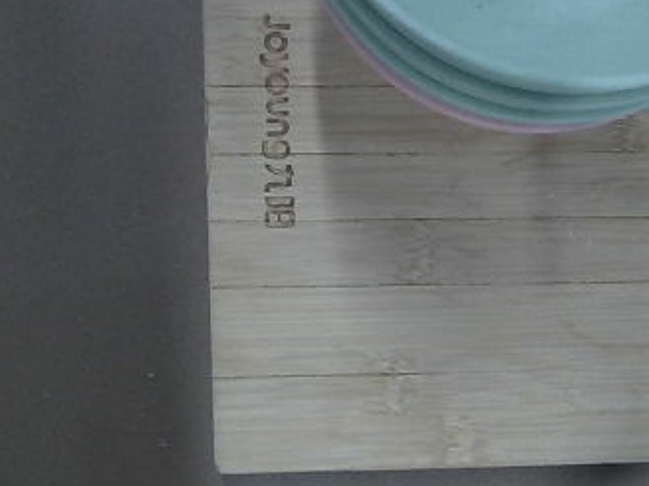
> Determine the distance from the wooden board near (554, 318) to the spot at pixel (112, 348).
(A) 27.1 centimeters
(B) 47.1 centimeters
(C) 15.5 centimeters
(C)
> How far does the wooden board near (554, 318) lie from the point of view of this shot?
(A) 31.0 centimeters
(B) 47.9 centimeters
(A)
> distance camera the spot at pixel (280, 112)
(A) 31.0 centimeters
(B) 15.8 centimeters
(C) 119.0 centimeters
(D) 60.8 centimeters
(A)
> Estimate depth: the spot at pixel (237, 165).
(A) 18.8 centimeters
(B) 31.1 centimeters
(B)
> From the camera, how far is the spot at pixel (44, 60)?
(A) 32.8 centimeters
(B) 113.4 centimeters
(C) 60.9 centimeters
(D) 17.6 centimeters
(A)
> what is distance of the spot at pixel (582, 179) to the camera
(A) 8.0 centimeters
(B) 19.7 centimeters
(C) 30.8 centimeters
(D) 12.6 centimeters
(C)
